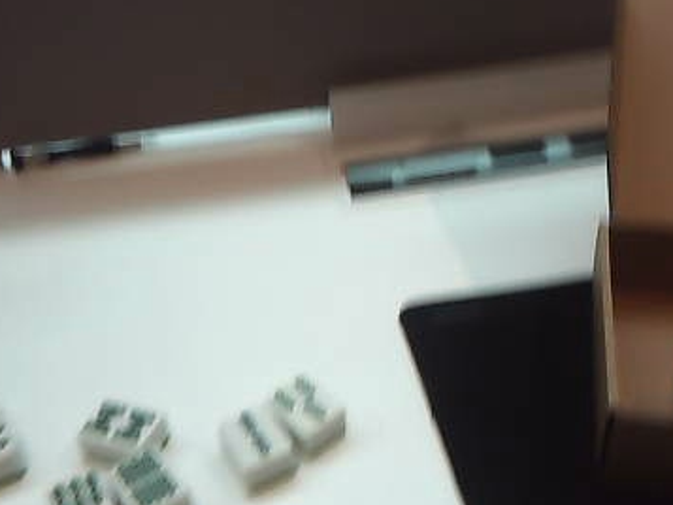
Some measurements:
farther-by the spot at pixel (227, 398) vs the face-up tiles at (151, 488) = 0.09 metres
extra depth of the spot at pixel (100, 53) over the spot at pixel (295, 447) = 0.27 metres
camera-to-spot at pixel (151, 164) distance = 0.84 metres
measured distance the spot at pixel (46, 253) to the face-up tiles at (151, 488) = 0.31 metres
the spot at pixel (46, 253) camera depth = 0.72 metres
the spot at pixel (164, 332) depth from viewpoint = 0.63 metres
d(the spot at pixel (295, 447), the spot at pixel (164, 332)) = 0.16 metres
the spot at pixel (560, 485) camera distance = 0.49 metres
